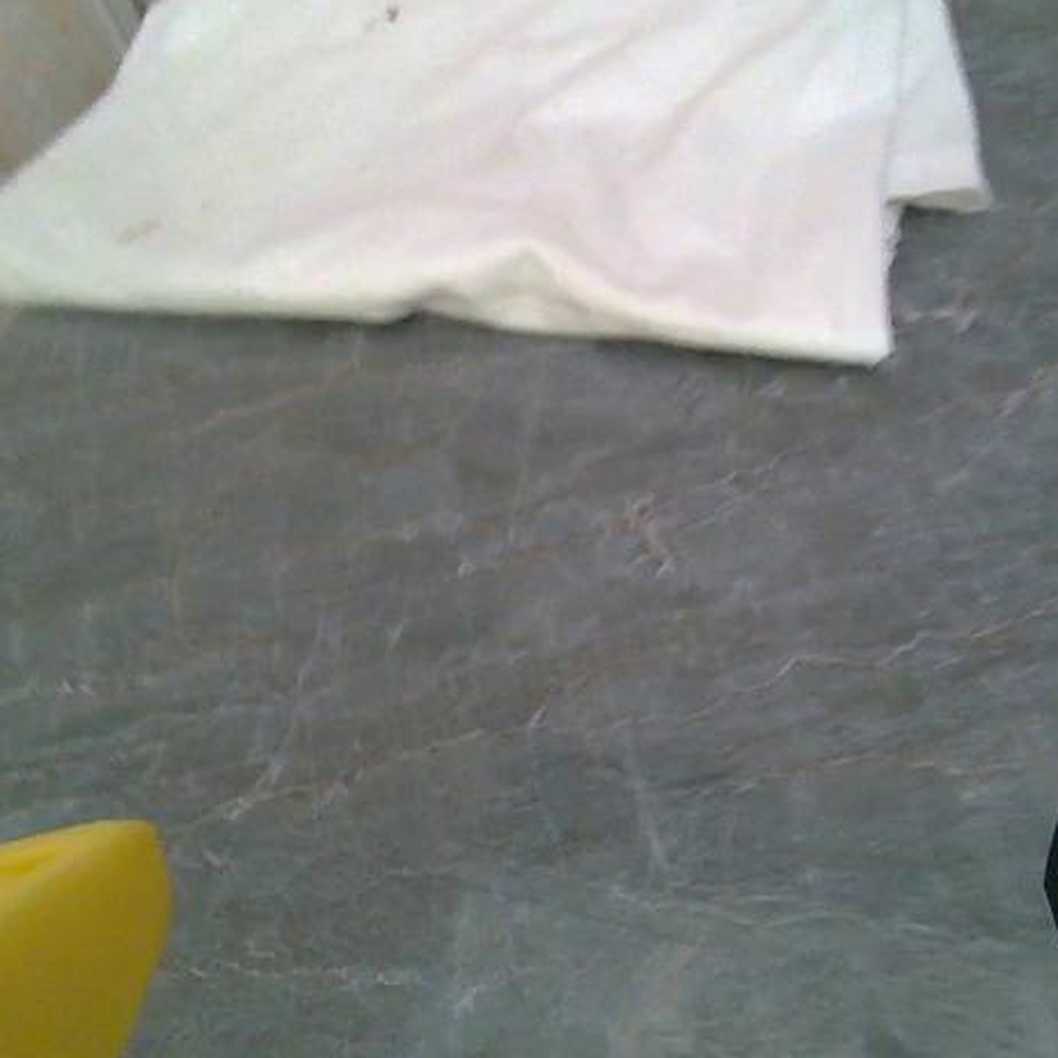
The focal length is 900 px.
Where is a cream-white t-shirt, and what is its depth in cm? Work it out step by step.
Pixel: (539, 145)
Endpoints: (33, 161), (981, 161)
Span in pixels = 981 − 33 = 948 px
Real span ≈ 32.2 cm
Distance from the camera = focal length × real span ÷ span in pixels = 900 × 32.2 ÷ 948 = 30.6 cm
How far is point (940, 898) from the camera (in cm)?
16.0
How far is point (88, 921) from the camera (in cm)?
8.2
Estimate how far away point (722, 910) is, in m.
0.163
